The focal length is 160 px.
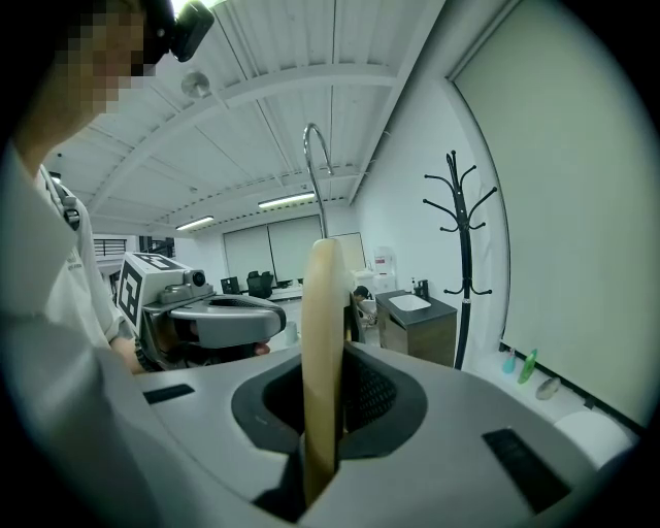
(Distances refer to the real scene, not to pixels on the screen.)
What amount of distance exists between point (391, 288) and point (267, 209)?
4.044 meters

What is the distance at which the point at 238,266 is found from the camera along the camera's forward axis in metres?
4.647

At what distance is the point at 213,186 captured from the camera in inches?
92.91

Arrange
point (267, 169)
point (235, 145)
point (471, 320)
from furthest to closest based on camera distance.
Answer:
point (267, 169), point (235, 145), point (471, 320)

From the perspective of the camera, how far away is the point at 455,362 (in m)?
0.723

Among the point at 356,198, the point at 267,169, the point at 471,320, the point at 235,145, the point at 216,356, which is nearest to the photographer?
the point at 216,356

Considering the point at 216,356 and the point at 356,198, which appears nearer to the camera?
the point at 216,356

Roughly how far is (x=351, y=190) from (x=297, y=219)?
1.811 meters

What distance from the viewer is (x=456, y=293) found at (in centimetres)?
69.2

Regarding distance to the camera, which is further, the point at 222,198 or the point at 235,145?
the point at 222,198

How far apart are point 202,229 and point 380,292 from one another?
19.398 ft

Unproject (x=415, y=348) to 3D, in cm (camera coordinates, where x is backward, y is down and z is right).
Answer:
(-104.5, 65.7, 64.3)

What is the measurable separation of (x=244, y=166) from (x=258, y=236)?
8.963ft

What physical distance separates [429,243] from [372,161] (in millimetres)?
1823

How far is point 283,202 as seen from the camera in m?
3.015

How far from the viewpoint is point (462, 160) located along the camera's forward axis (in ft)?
2.419

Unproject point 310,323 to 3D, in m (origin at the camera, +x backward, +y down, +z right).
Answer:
(-0.063, 0.025, -0.009)

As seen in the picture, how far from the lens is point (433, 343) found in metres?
1.043

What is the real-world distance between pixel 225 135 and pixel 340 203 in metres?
3.460

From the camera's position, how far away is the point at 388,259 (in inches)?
90.15

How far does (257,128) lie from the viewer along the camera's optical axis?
138.8 cm

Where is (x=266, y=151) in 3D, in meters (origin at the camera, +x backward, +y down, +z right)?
(-1.865, -1.623, -0.947)

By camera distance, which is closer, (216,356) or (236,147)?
(216,356)
